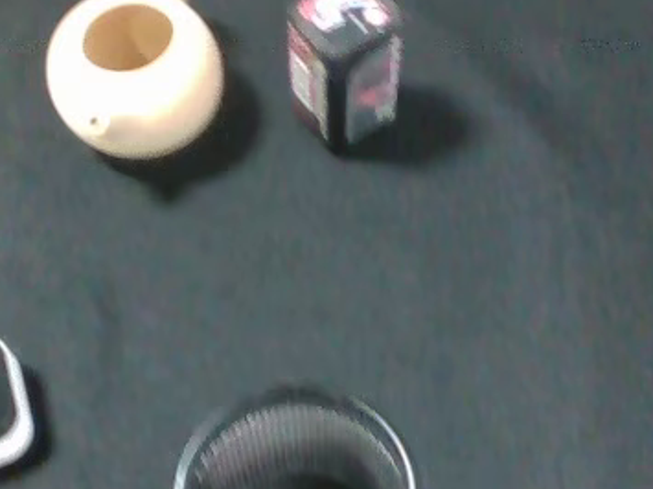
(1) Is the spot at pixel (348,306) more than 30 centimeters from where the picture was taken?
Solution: yes
